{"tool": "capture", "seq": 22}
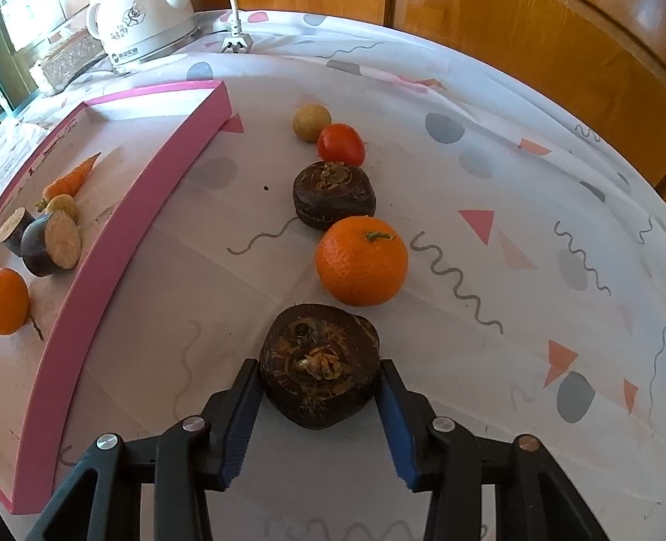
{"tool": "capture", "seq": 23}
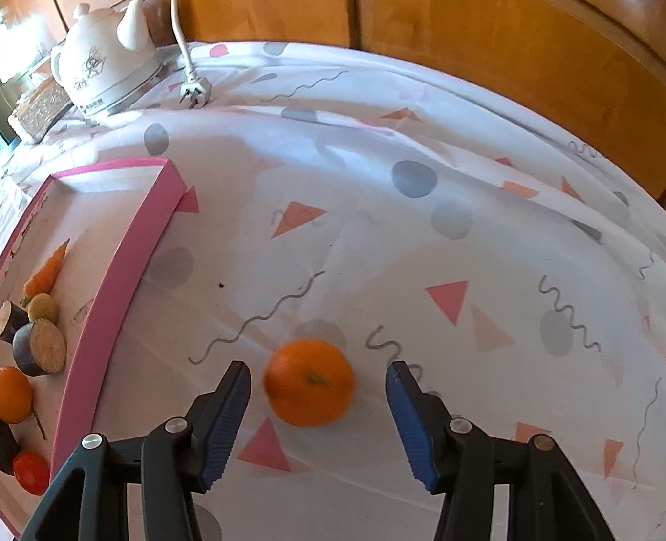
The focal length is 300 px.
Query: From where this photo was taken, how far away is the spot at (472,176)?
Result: 17.5 centimetres
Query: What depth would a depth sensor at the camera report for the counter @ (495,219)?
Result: 17.3 centimetres
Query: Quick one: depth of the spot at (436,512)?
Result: 10.3 centimetres
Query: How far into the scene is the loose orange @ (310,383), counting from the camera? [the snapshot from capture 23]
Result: 10.9 centimetres
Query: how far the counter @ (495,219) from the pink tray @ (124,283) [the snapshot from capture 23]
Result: 23.2 centimetres
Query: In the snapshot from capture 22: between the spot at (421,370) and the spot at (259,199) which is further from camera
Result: The spot at (259,199)
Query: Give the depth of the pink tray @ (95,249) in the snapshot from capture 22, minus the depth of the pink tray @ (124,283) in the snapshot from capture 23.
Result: -4.0 centimetres
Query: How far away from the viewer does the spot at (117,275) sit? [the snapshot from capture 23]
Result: 13.7 centimetres
